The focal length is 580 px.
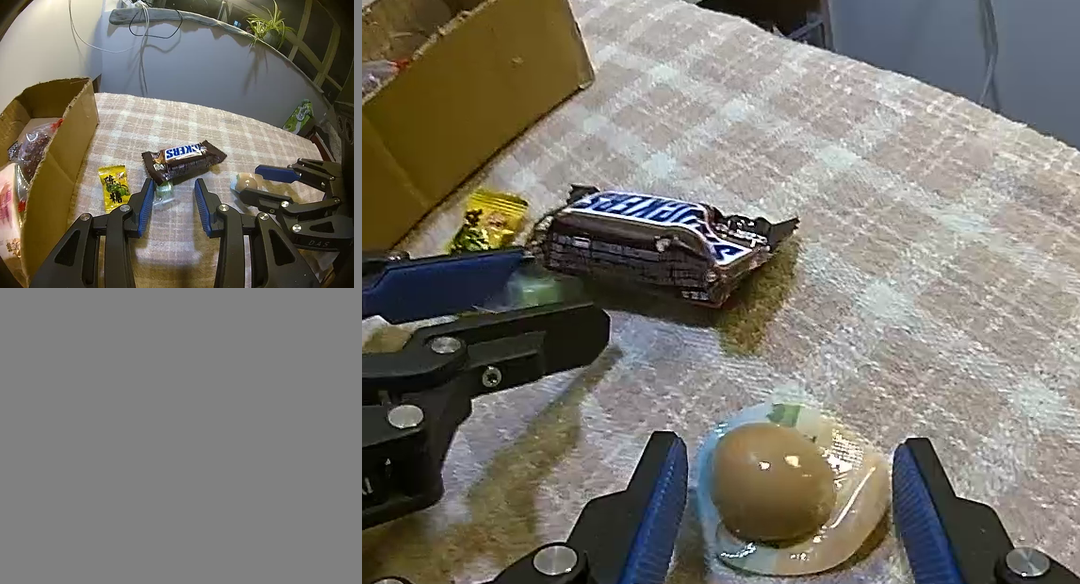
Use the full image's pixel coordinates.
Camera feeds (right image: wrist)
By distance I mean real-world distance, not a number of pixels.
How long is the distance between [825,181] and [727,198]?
0.033m

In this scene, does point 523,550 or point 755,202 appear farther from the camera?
point 755,202

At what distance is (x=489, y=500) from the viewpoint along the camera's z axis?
147mm

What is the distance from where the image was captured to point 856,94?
20.8cm

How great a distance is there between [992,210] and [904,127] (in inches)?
1.89

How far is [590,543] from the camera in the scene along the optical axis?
8.1 cm

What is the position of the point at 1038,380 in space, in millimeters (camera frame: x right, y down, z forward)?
(79, 22, 130)

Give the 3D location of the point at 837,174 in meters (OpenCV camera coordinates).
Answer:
(0.038, -0.039, 0.186)

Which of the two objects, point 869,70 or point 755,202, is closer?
point 755,202

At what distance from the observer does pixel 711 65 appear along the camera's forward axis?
0.240 m

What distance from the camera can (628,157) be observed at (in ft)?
0.703

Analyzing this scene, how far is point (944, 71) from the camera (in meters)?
0.651

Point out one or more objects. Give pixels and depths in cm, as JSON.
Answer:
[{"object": "round brown vacuum-packed egg", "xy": [776, 482], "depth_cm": 11.8}]

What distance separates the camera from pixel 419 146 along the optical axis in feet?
0.670

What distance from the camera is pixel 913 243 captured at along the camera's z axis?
0.536 feet

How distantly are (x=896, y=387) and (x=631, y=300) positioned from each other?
0.082 m

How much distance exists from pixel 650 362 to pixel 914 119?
0.125m
